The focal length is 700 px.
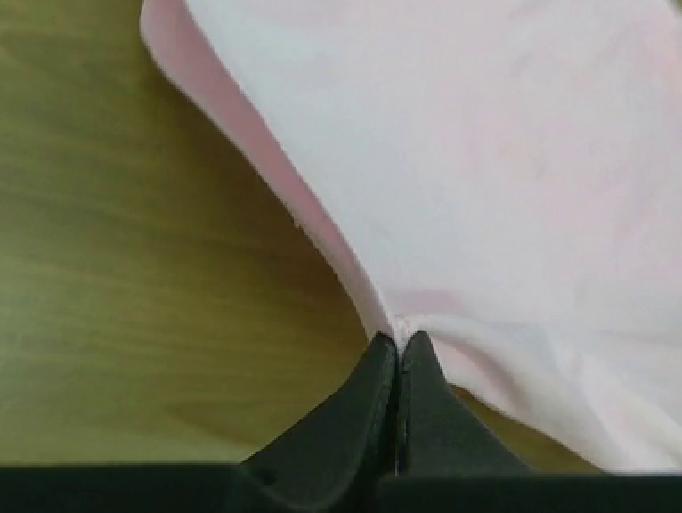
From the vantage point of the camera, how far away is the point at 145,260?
0.322m

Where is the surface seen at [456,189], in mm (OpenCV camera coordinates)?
(65, -37, 386)

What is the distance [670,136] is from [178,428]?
1.267 feet

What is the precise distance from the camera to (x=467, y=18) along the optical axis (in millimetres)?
416

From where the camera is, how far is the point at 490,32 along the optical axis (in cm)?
42.3

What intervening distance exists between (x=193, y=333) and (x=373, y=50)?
178mm

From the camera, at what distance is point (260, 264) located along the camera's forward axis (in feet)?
1.132

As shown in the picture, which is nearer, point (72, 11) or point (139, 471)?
point (139, 471)

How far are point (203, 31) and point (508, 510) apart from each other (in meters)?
0.325

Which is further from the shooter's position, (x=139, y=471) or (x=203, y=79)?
(x=203, y=79)

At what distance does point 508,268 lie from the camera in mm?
391

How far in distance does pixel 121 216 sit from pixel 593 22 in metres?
0.338

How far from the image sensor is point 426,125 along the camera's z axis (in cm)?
38.7

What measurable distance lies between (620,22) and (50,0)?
1.189ft

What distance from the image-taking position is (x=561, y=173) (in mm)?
426

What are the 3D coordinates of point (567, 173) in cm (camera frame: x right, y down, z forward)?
(14.3, -5.3, 42.9)

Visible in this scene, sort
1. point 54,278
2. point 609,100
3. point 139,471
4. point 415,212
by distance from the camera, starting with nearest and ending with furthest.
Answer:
1. point 139,471
2. point 54,278
3. point 415,212
4. point 609,100

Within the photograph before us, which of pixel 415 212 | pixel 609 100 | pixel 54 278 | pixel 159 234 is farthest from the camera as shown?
pixel 609 100

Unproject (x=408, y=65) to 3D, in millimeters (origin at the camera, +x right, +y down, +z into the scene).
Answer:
(38, -107, 389)

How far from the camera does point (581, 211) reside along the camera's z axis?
0.427 meters

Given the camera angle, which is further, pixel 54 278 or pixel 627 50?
pixel 627 50

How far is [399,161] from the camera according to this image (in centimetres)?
37.3

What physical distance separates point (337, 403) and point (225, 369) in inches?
9.15
